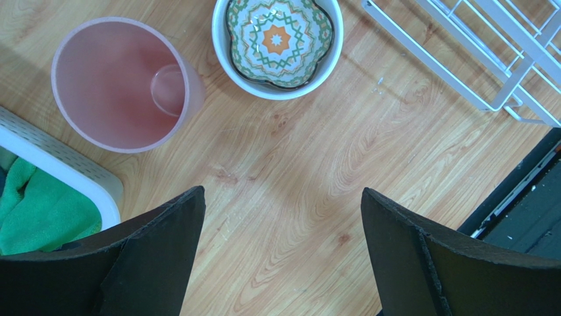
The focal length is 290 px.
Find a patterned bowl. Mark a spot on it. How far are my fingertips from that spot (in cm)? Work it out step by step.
Where the fingertips would meet: at (282, 195), depth ≈ 14.9 cm
Patterned bowl: at (279, 29), depth ≈ 28.8 cm
Forward = object depth - fingertip depth = 28.8 - 14.9 = 13.9 cm
Right of the fingertips ≈ -0.4 cm
Down from the fingertips ≈ -15.2 cm
Distance = sqrt(forward^2 + right^2 + down^2) = sqrt(13.9^2 + (-0.4)^2 + (-15.2)^2) = 20.6 cm
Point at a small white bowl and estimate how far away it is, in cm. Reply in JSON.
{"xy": [261, 90], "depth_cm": 26.4}
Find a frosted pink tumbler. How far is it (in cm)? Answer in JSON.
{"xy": [129, 87], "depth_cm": 26.6}
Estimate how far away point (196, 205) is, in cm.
13.4
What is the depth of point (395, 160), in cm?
34.6
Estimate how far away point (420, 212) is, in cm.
36.4
